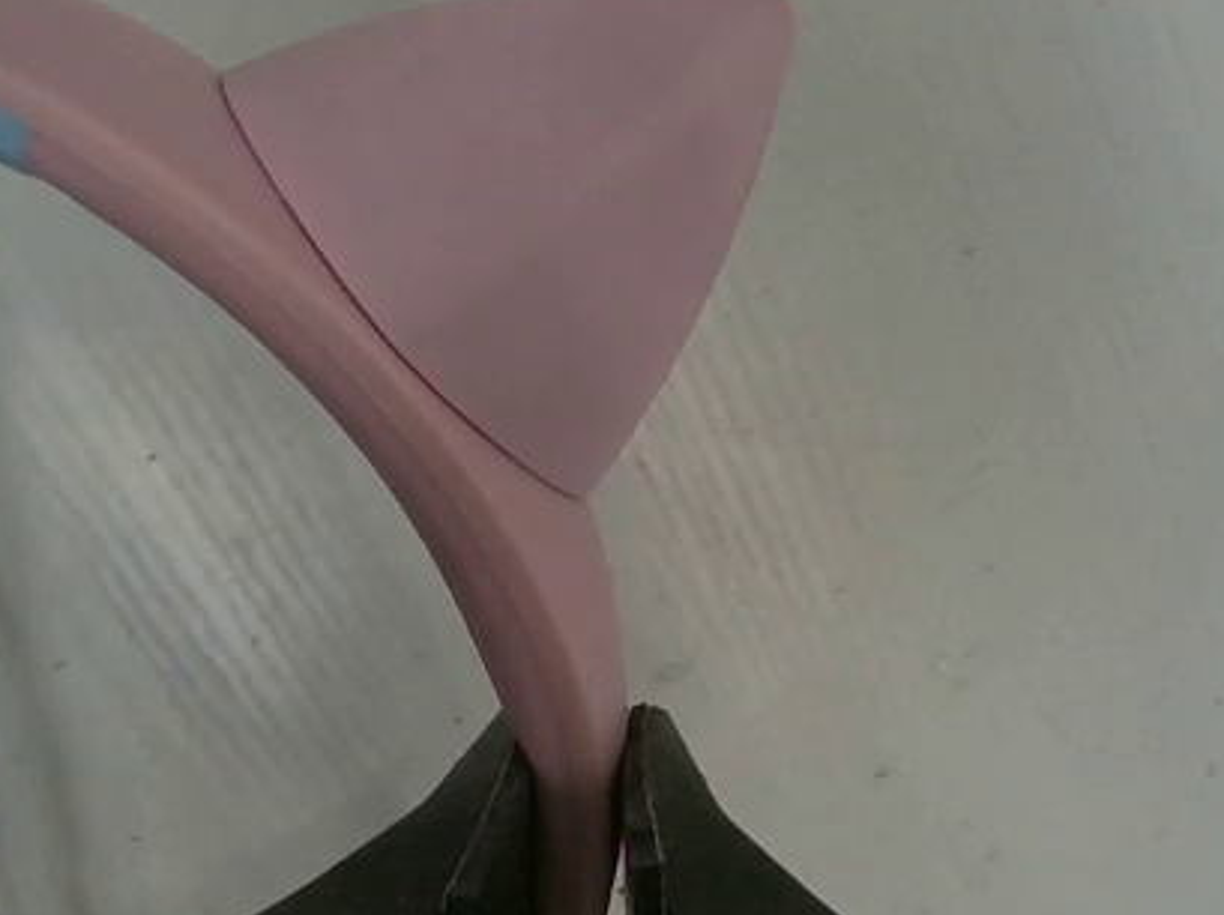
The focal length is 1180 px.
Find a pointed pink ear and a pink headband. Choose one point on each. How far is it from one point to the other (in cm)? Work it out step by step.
Pointed pink ear: at (546, 198), depth ≈ 10.7 cm
Pink headband: at (441, 453), depth ≈ 10.7 cm
Gap across the image ≈ 2.5 cm
Depth gap = 10.7 - 10.7 = 0.0 cm
Straight-line distance = √(gap across the image² + depth gap²) = √(2.5² + 0.0²) = 2.5 cm
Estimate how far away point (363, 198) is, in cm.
10.4
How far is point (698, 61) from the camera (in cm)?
11.3
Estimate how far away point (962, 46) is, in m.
0.194
